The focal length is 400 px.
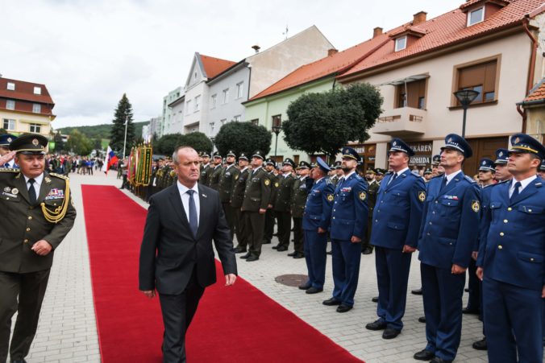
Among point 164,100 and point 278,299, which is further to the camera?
point 164,100

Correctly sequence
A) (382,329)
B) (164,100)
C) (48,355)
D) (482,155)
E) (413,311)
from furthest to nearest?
(164,100)
(482,155)
(413,311)
(382,329)
(48,355)

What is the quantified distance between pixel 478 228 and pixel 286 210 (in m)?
6.41

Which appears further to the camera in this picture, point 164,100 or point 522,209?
point 164,100

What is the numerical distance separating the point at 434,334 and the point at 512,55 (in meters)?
12.7

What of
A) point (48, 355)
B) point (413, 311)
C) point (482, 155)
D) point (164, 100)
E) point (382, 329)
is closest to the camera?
point (48, 355)

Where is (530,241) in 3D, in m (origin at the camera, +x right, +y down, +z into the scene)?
(2.08, 0.49, 3.22)

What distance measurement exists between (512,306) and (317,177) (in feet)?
13.5

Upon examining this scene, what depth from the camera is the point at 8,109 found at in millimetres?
66875

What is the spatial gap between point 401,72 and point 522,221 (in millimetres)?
16019

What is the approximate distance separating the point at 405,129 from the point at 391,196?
1225 centimetres

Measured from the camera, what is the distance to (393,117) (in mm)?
16797

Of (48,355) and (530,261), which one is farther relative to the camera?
(48,355)

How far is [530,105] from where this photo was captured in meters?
12.5

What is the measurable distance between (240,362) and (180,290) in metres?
1.10

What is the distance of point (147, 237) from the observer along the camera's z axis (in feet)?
10.7

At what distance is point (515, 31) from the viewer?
1330cm

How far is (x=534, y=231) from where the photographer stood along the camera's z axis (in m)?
3.22

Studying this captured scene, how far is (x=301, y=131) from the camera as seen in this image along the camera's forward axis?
16234 millimetres

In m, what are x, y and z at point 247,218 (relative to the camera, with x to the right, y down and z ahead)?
(-0.55, 0.80, 8.65)

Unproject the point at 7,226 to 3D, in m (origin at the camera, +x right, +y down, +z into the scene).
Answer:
(-2.17, 0.37, 3.28)

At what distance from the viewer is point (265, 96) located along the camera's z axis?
28.2 metres

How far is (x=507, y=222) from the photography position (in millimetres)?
3365
